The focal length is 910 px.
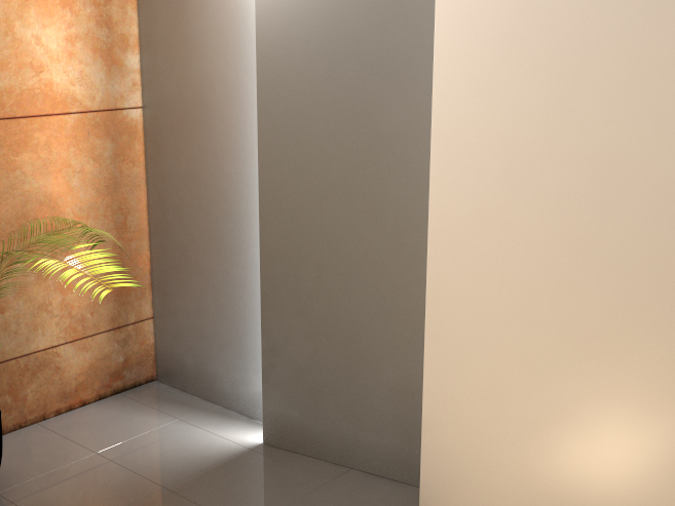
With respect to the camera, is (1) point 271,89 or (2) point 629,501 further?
(1) point 271,89

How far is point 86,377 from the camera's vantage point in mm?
3787

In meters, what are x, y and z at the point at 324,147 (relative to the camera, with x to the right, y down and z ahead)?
(-0.04, -0.35, 3.05)

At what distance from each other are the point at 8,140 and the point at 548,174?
6.61ft

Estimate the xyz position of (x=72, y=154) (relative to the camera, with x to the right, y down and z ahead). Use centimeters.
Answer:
(-104, -38, 356)

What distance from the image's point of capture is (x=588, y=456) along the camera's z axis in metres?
2.46

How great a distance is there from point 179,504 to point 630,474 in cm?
147

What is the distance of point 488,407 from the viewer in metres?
2.65

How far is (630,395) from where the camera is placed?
2350mm

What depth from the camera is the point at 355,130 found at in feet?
9.77

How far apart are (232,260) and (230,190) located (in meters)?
0.28

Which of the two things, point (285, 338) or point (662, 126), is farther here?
point (285, 338)

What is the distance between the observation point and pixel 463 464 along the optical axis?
9.01 ft

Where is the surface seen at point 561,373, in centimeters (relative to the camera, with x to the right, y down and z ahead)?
(61, 33, 247)

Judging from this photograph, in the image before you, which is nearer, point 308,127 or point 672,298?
point 672,298

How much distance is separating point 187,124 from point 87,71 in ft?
1.42

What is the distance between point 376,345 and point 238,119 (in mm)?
1006

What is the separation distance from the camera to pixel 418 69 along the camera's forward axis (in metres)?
2.82

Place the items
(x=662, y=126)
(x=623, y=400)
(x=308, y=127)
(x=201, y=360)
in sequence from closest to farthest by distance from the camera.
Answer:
(x=662, y=126) → (x=623, y=400) → (x=308, y=127) → (x=201, y=360)

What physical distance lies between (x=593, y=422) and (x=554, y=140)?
76 cm

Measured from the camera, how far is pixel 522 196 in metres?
2.45

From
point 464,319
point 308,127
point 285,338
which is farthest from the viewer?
point 285,338

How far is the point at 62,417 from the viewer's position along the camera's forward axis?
369 cm
